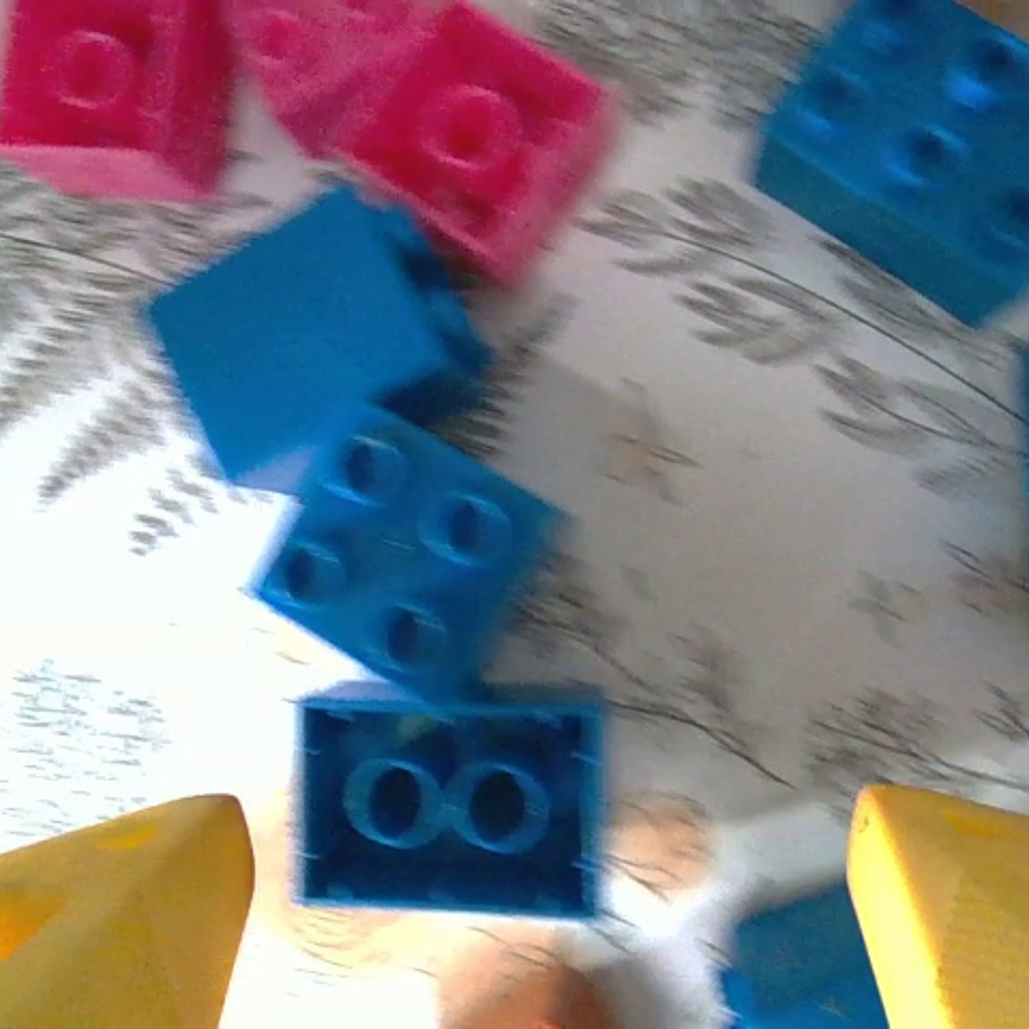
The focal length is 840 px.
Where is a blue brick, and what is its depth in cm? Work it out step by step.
Location: (459, 804)
Opposite edges: (301, 801), (601, 801)
Size in the image = 601 − 301 = 300 px
Physical size ≈ 4.6 cm
Depth = focal length × physical size / size in the image = 840 × 4.6 / 300 = 12.9 cm
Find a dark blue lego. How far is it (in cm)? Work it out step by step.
Location: (335, 309)
Opposite edges: (190, 402), (445, 275)
Size in the image = √((445 − 190)² + (402 − 275)²) = 285 px
Physical size ≈ 4.3 cm
Depth = focal length × physical size / size in the image = 840 × 4.3 / 285 = 12.7 cm
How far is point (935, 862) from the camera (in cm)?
7.5
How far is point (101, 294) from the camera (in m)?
0.162
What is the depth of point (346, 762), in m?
0.131
